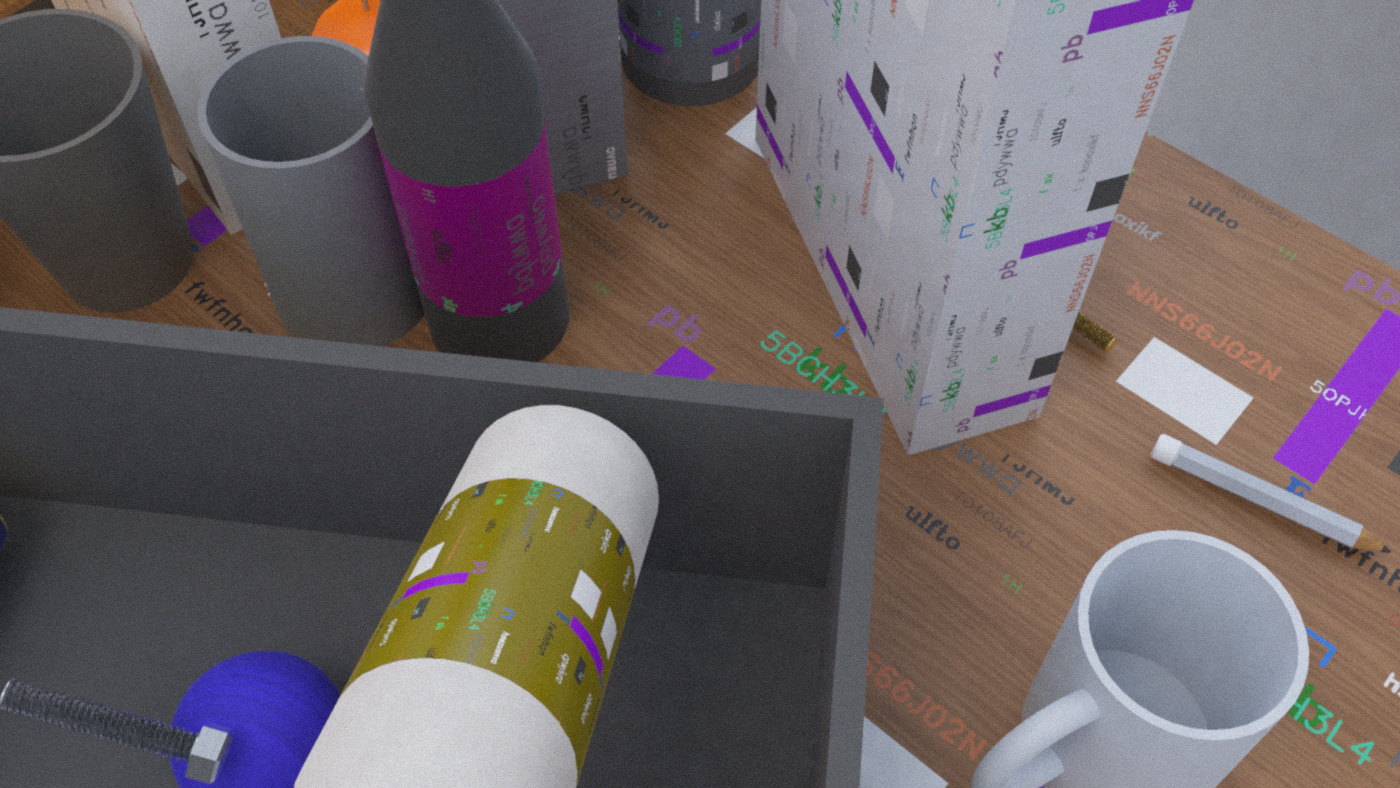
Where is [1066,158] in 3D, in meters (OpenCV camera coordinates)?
(0.113, -0.072, 0.428)

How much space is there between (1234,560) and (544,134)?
0.899 ft

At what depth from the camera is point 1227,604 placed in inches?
17.71

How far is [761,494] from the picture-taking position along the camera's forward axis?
469 mm

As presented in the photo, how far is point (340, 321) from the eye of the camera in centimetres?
56.6

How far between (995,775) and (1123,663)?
10.5cm

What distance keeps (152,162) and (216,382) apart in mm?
143

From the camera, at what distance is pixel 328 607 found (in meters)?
0.517

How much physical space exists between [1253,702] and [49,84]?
1.678ft

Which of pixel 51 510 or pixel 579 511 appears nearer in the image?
pixel 579 511

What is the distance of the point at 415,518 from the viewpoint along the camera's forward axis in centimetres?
51.5

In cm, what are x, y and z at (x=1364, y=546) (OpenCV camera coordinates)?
(25.1, 5.8, 52.7)

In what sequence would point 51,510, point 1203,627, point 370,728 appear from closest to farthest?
point 370,728 → point 1203,627 → point 51,510

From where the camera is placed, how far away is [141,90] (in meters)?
0.528

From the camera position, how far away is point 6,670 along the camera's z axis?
503 millimetres

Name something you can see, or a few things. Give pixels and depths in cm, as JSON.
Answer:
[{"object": "pencil", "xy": [1265, 494], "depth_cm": 53.5}, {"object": "ball", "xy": [259, 716], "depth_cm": 43.5}]

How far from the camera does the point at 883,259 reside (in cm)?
52.1

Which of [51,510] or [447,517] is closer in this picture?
[447,517]
